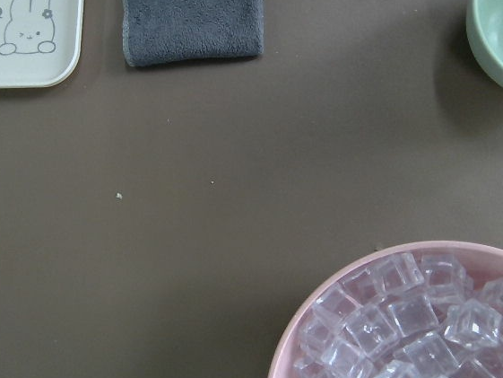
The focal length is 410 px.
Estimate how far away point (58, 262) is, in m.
0.367
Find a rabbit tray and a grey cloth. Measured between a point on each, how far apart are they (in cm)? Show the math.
Rabbit tray: at (5, 10), depth ≈ 40.7 cm
Grey cloth: at (193, 4), depth ≈ 36.5 cm
Difference in the image plane ≈ 18.7 cm
Depth difference = 40.7 - 36.5 = 4.2 cm
Straight-line distance = sqrt(difference in the image plane^2 + depth difference^2) = sqrt(18.7^2 + 4.2^2) = 19.2 cm
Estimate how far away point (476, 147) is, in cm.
32.3
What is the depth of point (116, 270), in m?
0.358
